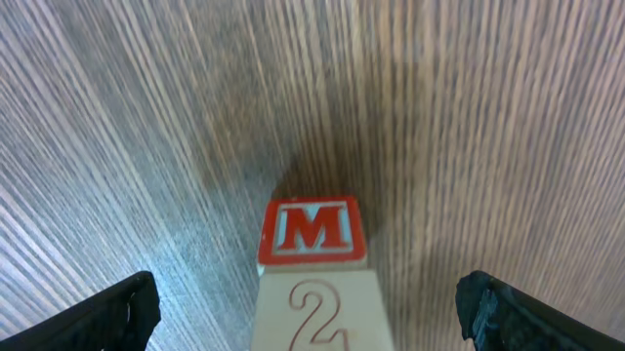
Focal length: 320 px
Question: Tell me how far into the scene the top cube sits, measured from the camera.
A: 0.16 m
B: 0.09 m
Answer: B

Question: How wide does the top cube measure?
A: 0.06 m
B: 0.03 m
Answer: B

